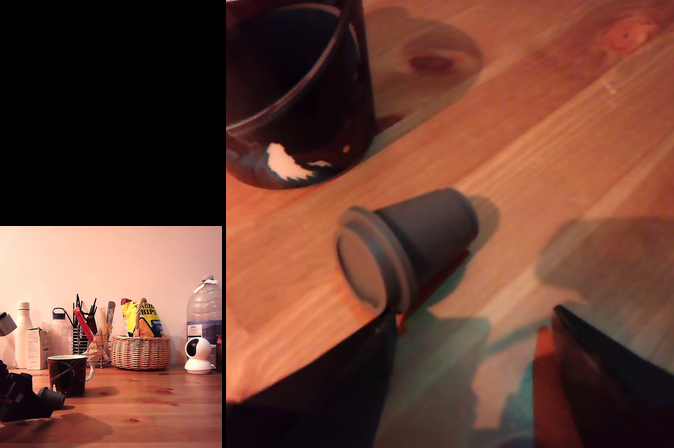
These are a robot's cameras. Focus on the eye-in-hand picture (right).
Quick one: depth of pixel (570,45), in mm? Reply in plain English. From where the picture was taken, pixel (570,45) is about 231mm away.
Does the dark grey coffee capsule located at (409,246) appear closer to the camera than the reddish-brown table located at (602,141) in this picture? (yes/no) Yes.
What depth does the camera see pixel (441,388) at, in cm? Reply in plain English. The distance between the lens and pixel (441,388) is 12.7cm.
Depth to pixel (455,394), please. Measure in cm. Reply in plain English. Pixel (455,394) sits 12.6cm from the camera.
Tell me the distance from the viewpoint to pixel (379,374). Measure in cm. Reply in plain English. Pixel (379,374) has a depth from the camera of 11.4cm.
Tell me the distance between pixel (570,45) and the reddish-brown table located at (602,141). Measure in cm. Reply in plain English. The distance from pixel (570,45) to the reddish-brown table located at (602,141) is 7.4cm.
